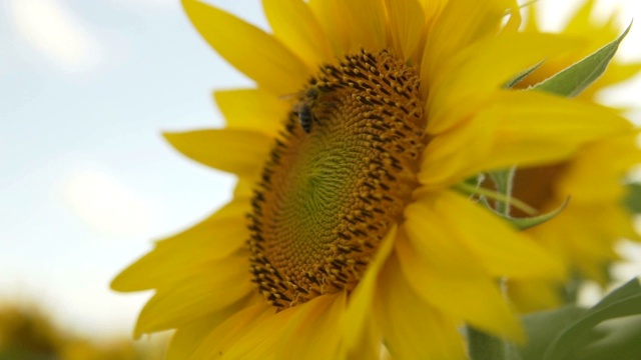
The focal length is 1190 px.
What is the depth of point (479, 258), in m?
0.279
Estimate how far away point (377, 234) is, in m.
0.323
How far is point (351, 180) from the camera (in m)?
0.340
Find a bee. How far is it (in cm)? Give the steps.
Pixel: (306, 106)
Edges: (305, 132), (310, 86)
Apparent span = sqrt((310 - 305)^2 + (132 - 86)^2) = 46 px
Actual span: about 1.4 cm
Distance = focal length * actual span / apparent span = 1190 * 1.4 / 46 = 36.2 cm
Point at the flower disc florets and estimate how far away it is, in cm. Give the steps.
Pixel: (337, 179)
Edges: (278, 307), (391, 55)
Apparent span = sqrt((391 - 278)^2 + (307 - 55)^2) = 276 px
Actual span: about 8.1 cm
Distance = focal length * actual span / apparent span = 1190 * 8.1 / 276 = 34.9 cm
